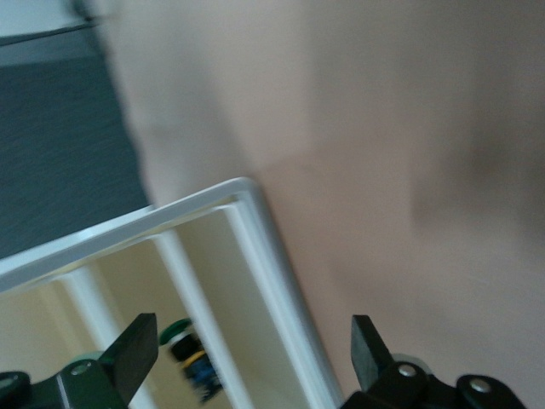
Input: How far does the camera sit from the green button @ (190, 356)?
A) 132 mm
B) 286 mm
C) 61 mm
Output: B) 286 mm
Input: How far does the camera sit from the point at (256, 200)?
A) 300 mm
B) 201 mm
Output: A) 300 mm
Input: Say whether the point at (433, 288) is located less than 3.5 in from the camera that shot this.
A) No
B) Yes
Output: A) No
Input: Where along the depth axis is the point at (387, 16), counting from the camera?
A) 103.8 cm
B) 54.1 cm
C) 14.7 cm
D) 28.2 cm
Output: C) 14.7 cm
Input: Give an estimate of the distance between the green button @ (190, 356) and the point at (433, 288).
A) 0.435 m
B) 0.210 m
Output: B) 0.210 m
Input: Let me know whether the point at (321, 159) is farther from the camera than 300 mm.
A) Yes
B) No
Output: B) No
